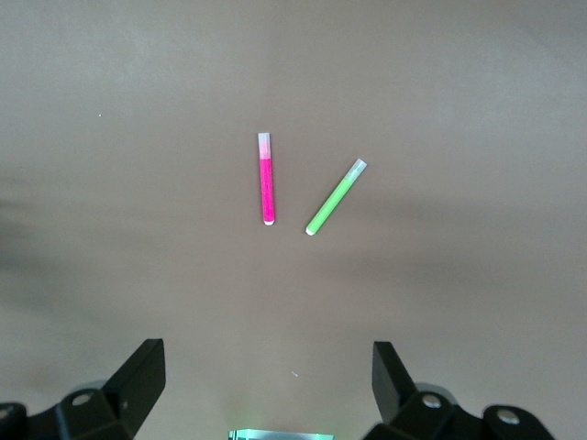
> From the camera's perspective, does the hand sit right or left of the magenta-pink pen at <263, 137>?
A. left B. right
B
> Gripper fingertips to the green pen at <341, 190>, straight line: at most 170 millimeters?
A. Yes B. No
B
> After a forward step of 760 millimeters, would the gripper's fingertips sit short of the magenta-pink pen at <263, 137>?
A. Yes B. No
B
